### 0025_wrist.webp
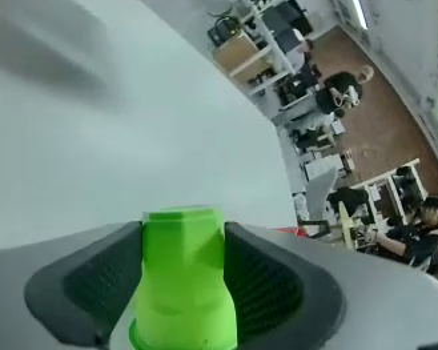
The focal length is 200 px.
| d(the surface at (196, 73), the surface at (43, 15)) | 0.237 metres |
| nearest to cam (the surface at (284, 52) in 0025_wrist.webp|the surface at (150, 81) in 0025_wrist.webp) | the surface at (150, 81) in 0025_wrist.webp |
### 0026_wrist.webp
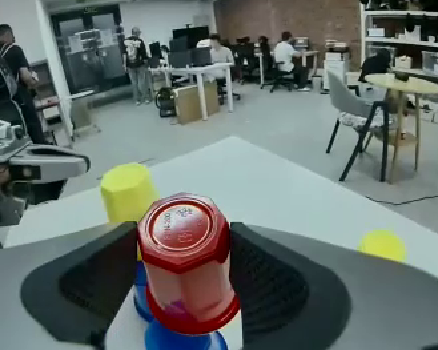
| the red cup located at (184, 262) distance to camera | 0.078 metres |
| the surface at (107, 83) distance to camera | 4.527 metres |
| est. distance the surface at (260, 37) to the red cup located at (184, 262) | 4.574 metres |
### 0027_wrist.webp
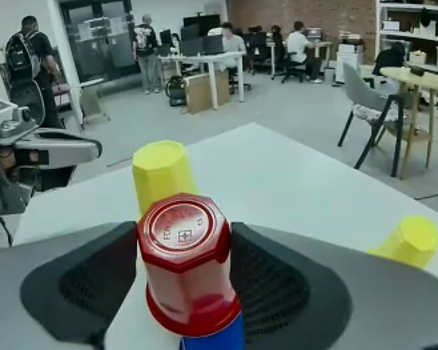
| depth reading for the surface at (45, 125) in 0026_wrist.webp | 2.029 metres |
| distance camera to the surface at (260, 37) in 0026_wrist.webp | 3.566 metres |
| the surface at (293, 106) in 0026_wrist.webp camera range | 3.069 metres |
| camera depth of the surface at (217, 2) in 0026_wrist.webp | 4.766 metres |
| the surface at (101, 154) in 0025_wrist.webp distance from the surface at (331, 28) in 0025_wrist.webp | 6.826 metres |
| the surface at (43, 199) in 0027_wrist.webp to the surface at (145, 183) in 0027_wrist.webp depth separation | 0.182 metres |
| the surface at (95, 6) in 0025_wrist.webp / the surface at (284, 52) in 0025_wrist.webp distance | 2.780 metres |
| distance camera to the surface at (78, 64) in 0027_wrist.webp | 3.806 metres |
